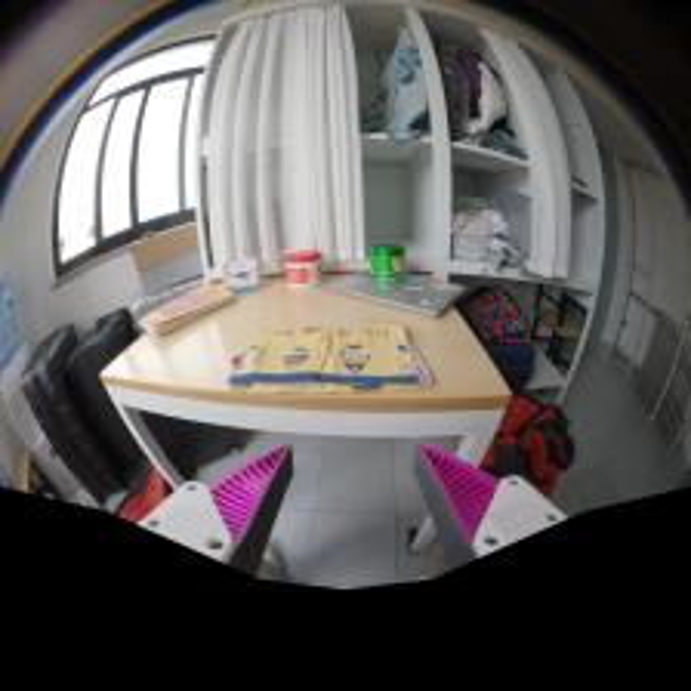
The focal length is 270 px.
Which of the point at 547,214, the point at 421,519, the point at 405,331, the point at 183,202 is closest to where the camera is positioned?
the point at 405,331

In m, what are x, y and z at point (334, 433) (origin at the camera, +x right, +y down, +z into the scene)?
(-0.015, 0.118, 0.345)

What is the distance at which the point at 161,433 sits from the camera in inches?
34.97

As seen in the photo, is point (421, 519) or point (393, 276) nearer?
point (393, 276)

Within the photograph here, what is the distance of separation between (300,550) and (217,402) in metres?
0.705

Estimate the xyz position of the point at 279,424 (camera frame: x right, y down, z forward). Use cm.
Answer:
(-9.0, 10.7, 34.7)

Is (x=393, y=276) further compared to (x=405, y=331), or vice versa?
(x=393, y=276)

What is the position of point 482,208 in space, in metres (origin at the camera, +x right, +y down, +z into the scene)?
(0.650, -0.649, 1.043)

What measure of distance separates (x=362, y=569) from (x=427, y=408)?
710mm

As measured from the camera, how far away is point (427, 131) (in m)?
0.624

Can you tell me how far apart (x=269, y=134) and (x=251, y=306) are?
536 mm

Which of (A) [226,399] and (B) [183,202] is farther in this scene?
(B) [183,202]

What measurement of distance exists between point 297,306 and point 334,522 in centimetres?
74.5

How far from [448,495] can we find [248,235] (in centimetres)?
81.8

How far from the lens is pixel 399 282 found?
2.170ft

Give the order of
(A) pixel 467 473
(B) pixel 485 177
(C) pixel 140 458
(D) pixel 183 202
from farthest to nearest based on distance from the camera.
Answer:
1. (D) pixel 183 202
2. (B) pixel 485 177
3. (C) pixel 140 458
4. (A) pixel 467 473

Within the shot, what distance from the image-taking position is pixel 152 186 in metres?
0.965

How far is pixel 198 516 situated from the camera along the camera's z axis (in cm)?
7.1

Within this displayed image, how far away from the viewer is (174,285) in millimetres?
973

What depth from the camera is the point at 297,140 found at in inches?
24.13

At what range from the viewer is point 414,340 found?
432 mm

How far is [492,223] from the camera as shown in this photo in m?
0.735

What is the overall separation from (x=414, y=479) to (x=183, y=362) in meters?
0.922
